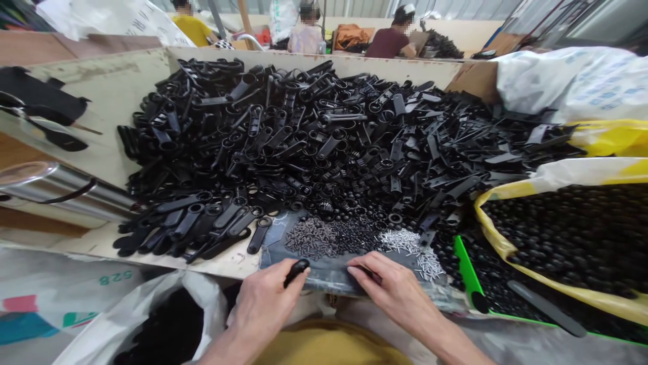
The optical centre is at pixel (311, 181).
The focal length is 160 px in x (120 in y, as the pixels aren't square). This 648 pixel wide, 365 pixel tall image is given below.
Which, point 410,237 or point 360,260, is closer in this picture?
point 360,260

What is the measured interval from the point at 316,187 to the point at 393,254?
0.241 m

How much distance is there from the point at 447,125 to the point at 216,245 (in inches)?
24.51

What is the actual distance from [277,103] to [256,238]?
407 millimetres

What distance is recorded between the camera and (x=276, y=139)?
329 millimetres

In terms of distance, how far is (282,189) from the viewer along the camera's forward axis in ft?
1.270

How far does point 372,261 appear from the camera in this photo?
0.258 meters

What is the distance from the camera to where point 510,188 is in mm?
293

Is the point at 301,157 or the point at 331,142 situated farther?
the point at 301,157

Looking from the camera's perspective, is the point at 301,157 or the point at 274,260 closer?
the point at 274,260

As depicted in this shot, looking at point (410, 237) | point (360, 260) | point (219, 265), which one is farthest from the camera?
point (410, 237)

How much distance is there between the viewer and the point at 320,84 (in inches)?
13.98

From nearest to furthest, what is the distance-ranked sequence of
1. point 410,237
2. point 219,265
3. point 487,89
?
point 219,265
point 410,237
point 487,89

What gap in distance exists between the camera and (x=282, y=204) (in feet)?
1.284

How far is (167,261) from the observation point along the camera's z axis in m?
0.301

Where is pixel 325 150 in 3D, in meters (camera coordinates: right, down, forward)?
(0.030, -0.089, 0.347)

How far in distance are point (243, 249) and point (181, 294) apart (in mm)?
538

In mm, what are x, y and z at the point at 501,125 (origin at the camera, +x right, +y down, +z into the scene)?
(488, -192, 411)

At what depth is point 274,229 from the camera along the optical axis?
35.1 cm

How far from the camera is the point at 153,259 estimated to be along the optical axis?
302 mm

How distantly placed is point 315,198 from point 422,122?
0.355 metres

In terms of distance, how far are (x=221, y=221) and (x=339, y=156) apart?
1.047 ft

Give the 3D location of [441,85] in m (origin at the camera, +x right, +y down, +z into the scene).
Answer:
(0.333, -0.328, 0.411)
